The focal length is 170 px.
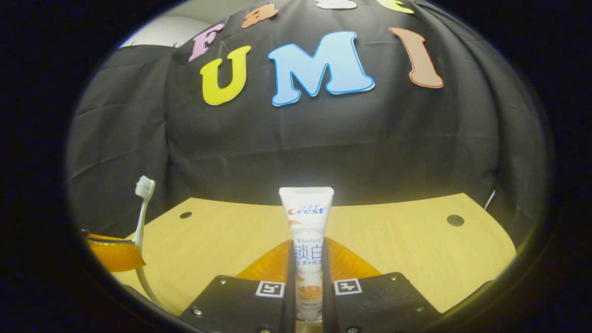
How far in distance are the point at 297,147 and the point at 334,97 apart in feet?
0.74

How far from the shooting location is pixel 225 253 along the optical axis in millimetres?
290

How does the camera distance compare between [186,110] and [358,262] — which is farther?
[186,110]

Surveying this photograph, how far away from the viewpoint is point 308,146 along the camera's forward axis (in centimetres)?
53.9

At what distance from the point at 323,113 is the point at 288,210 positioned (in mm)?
449

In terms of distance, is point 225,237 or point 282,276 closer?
point 282,276

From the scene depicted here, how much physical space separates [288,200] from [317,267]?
69 millimetres

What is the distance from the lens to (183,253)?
27.1cm

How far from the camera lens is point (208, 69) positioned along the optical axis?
0.62 metres

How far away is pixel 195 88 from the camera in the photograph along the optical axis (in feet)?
2.14

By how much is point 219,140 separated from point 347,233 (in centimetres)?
66.8

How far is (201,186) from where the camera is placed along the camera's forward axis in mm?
776

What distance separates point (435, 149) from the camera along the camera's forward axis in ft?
1.27

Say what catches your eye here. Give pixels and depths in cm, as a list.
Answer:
- tube [306,226]: 12.1 cm

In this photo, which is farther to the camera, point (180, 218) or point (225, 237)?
point (180, 218)

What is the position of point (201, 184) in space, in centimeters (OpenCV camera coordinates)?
(-51.7, 10.9, 77.3)

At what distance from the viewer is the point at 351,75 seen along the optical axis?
1.389 feet

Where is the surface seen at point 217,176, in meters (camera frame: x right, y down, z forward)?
(-0.382, 0.054, 0.724)
